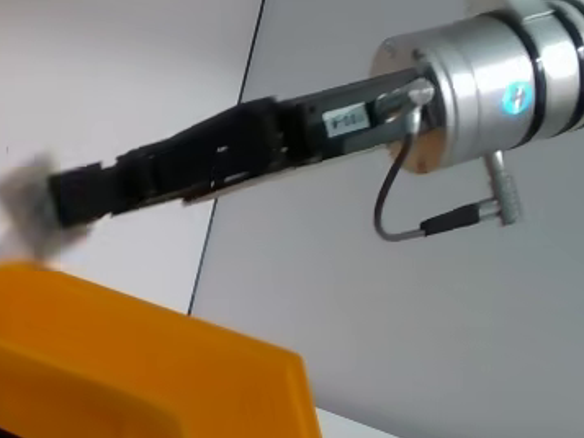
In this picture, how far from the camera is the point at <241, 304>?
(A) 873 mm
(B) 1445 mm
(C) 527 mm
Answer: A
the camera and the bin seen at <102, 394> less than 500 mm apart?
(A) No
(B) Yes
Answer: B
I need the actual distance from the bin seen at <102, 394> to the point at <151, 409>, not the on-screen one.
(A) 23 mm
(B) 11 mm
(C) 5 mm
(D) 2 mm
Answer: A
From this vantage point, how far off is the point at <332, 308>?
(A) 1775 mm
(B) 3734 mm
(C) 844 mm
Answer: C
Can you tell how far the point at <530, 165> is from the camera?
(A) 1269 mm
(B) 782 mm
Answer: B
